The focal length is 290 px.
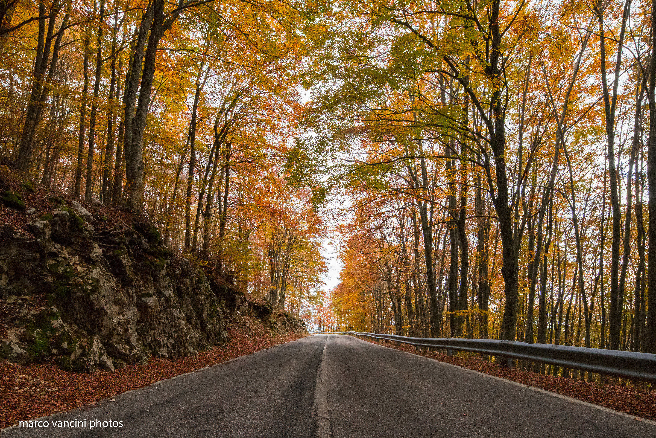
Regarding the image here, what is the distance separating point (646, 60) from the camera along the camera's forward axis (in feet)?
24.5

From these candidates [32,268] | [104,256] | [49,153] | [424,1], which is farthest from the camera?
[49,153]

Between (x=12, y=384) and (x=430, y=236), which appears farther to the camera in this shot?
(x=430, y=236)

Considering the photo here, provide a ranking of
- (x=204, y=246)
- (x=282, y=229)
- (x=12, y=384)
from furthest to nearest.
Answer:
(x=282, y=229), (x=204, y=246), (x=12, y=384)

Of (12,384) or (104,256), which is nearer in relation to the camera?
(12,384)

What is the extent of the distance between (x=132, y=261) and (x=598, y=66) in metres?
14.1

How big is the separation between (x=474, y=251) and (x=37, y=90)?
20.2m

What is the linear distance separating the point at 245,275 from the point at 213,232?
2528mm

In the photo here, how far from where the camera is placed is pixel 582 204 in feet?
46.5

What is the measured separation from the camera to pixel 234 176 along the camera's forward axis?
1805 centimetres

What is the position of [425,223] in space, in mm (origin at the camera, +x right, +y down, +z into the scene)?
(4263, 191, 12781)

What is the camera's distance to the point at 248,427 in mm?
2570

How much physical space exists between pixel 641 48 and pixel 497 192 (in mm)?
5943

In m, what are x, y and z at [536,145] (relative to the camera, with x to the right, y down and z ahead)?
(7.37, -2.59, 10.34)

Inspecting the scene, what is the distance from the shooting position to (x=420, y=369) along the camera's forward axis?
227 inches

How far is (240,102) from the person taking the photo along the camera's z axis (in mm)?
13812

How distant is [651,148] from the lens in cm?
541

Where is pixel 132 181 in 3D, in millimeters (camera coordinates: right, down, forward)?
(-5262, -1003, 7883)

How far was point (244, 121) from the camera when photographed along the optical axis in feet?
46.1

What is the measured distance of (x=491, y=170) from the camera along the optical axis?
991 cm

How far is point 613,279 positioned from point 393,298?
639 inches

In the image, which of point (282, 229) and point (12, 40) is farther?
point (282, 229)

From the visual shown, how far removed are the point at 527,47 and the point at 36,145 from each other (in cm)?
1279
